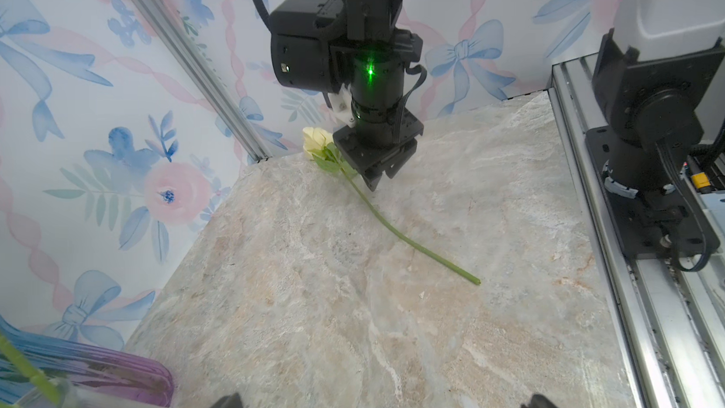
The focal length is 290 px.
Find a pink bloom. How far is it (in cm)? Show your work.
Location: (177, 189)
Edge pixels: (174, 224), (180, 162)
Size in the image = √((180 - 174)² + (224 - 162)²) = 62 px
Physical size ≈ 12.9 cm
Distance = focal length · physical size / size in the image = 290 · 12.9 / 62 = 60.3 cm
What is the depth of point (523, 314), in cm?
30.0
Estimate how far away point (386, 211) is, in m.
0.470
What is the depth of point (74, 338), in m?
0.475
